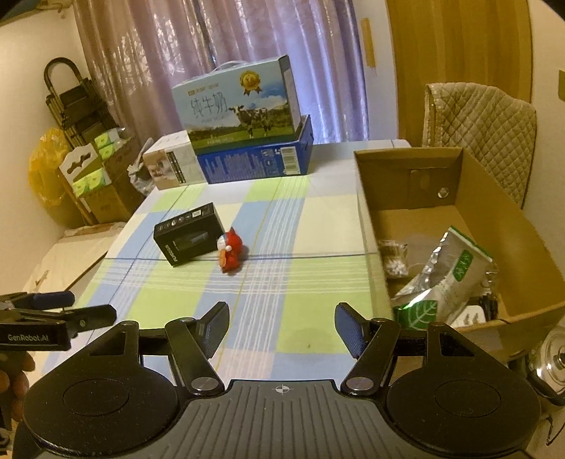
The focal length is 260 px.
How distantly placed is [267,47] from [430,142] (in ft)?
3.743

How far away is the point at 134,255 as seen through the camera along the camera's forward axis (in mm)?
556

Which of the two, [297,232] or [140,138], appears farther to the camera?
[140,138]

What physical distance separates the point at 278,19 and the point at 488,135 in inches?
48.82

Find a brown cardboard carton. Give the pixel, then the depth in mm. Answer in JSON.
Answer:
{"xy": [501, 247], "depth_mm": 293}

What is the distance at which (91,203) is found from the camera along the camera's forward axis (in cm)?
119.3

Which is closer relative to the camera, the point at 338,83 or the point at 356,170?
the point at 356,170

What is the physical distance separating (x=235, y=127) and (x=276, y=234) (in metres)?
0.290

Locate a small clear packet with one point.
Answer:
(392, 259)

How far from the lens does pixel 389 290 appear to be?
348 mm

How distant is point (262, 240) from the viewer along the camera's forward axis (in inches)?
19.70

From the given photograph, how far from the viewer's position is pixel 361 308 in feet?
1.160

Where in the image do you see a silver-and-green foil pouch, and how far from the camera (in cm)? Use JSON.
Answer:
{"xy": [445, 278], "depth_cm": 27.1}

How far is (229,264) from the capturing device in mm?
446

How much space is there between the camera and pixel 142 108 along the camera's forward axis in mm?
1539

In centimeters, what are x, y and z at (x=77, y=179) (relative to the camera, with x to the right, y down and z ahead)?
(-110.1, -35.1, 108.8)

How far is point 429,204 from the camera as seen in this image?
45.8 centimetres

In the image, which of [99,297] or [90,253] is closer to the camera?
[99,297]

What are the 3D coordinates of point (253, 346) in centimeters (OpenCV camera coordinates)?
(-3.9, 13.9, 34.3)

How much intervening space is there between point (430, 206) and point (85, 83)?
2344mm
